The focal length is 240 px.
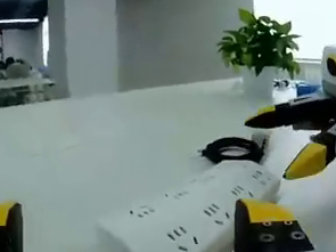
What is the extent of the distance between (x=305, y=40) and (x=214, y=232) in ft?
6.869

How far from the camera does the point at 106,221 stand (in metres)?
0.195

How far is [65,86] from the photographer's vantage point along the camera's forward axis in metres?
2.637

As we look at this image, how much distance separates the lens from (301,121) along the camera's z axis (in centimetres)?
31.4

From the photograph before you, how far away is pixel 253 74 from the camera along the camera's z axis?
3.032 feet

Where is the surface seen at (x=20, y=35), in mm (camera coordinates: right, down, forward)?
(-2747, -1649, 3671)

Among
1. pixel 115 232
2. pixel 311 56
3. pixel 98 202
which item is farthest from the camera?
pixel 311 56

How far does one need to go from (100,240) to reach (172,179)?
0.524ft

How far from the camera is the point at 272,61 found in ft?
2.873

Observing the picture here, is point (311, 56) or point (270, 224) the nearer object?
point (270, 224)

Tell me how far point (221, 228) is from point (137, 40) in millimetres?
3267

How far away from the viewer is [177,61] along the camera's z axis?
2766 millimetres

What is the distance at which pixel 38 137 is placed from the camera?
18.95 inches

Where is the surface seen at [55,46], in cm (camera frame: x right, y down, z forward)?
(-140.0, -98.7, 266.6)

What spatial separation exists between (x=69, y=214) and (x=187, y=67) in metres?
2.570

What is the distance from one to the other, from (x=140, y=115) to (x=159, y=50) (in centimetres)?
241.5

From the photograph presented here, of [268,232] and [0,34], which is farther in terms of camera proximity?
[0,34]

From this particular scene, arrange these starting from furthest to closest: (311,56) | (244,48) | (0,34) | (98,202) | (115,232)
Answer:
(0,34) → (311,56) → (244,48) → (98,202) → (115,232)

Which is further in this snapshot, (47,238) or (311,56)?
(311,56)

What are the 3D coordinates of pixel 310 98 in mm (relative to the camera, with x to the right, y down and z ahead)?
(213, -31, 310)

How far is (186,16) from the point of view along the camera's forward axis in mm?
2509

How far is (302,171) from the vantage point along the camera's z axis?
8.24 inches
